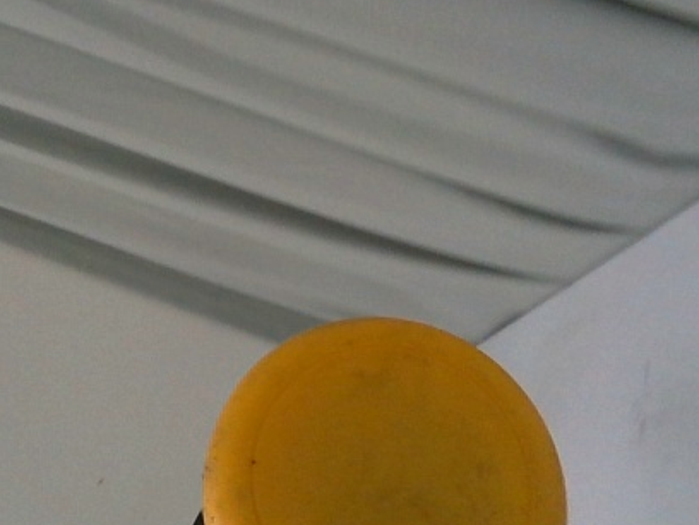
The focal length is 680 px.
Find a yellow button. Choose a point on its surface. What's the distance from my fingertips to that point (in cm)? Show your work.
Where the fingertips would meet: pixel (325, 463), depth ≈ 10.0 cm
Yellow button: pixel (382, 489), depth ≈ 6.7 cm
Ahead = object depth - fingertip depth = 6.7 - 10.0 = -3.3 cm
Right of the fingertips ≈ 0.3 cm
Down from the fingertips ≈ -0.5 cm
Straight-line distance = √(ahead² + right² + down²) = √((-3.3)² + 0.3² + (-0.5)²) = 3.4 cm
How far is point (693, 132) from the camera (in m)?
0.47
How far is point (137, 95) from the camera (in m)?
0.56
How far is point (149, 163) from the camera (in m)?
0.65
